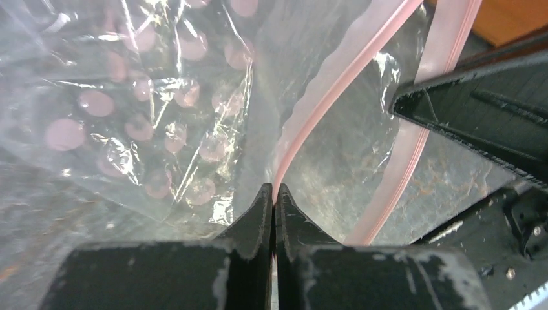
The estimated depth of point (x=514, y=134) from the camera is 4.8 inches.
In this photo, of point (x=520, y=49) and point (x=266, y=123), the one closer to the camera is point (x=520, y=49).
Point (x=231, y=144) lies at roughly 10.5 inches from the camera.
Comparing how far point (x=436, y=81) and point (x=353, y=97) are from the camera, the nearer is point (x=436, y=81).
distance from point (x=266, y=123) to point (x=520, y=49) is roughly 7.7 inches
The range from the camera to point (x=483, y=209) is 12.1 inches.
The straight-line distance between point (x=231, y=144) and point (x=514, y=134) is 8.2 inches.
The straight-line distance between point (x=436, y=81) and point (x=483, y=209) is 10.1 inches.
